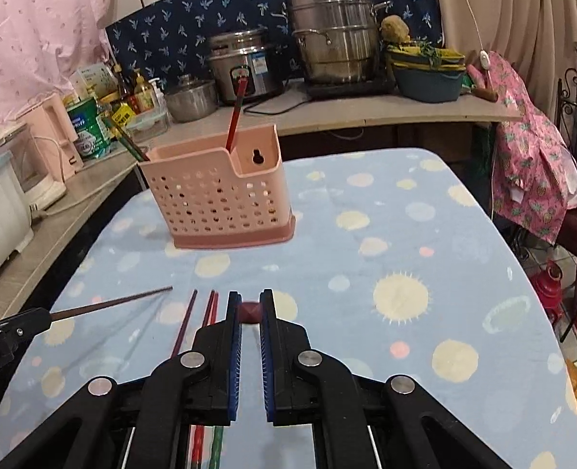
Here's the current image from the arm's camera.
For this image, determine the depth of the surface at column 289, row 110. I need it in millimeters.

798mm or so.

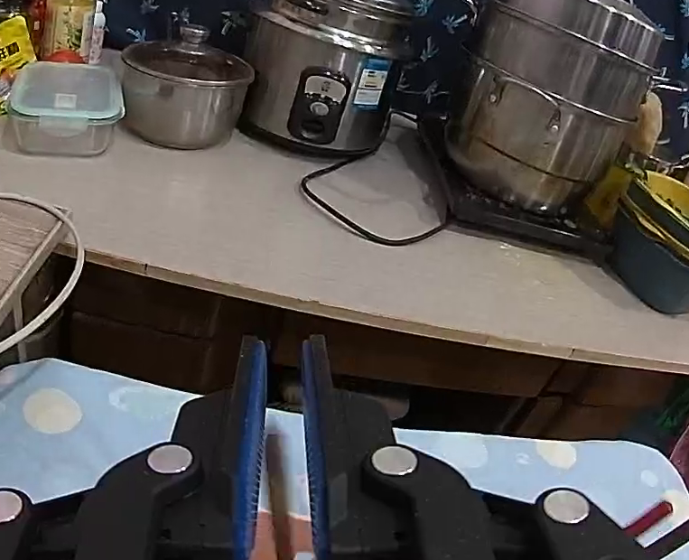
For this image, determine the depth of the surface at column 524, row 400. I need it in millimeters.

881mm or so.

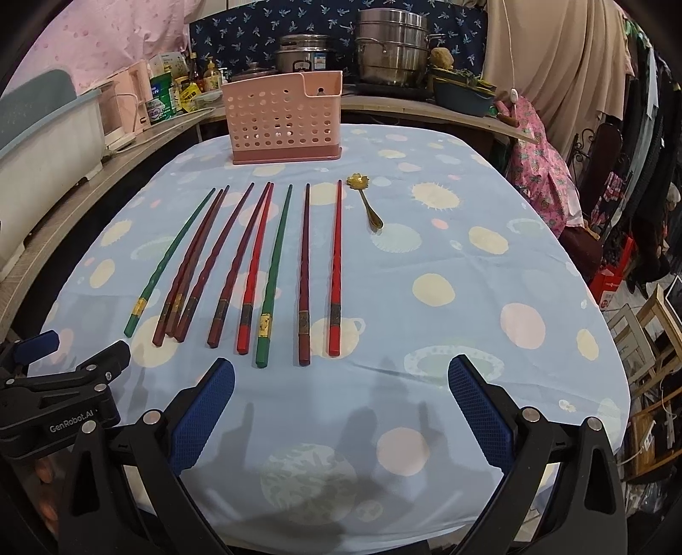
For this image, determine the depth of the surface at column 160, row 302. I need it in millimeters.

198mm or so.

